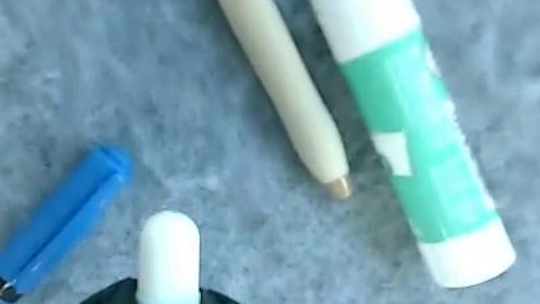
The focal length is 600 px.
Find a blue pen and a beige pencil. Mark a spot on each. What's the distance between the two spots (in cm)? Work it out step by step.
Blue pen: pixel (7, 300), depth ≈ 14.7 cm
Beige pencil: pixel (259, 19), depth ≈ 14.0 cm
Offset in the image plane ≈ 9.0 cm
Depth offset = 14.7 − 14.0 = 0.7 cm
Straight-line distance = √(offset in the image plane² + depth offset²) = √(9.0² + 0.7²) = 9.0 cm
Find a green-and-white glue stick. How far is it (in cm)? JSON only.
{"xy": [409, 111], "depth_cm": 13.5}
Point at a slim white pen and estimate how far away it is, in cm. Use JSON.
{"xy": [168, 255], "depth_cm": 12.2}
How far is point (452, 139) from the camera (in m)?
0.136
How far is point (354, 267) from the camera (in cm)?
15.7
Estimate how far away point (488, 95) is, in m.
0.152
